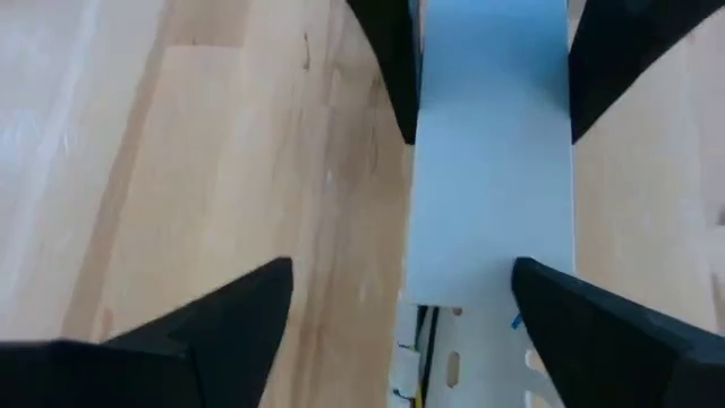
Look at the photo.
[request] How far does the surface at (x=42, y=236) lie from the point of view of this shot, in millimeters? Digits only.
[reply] 172
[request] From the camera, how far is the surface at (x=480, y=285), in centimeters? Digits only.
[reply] 10
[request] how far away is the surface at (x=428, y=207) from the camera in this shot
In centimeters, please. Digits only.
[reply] 11
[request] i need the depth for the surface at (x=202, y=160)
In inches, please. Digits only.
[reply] 7
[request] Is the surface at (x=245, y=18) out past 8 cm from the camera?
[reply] yes
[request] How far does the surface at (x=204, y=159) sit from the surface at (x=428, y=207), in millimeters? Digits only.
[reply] 118
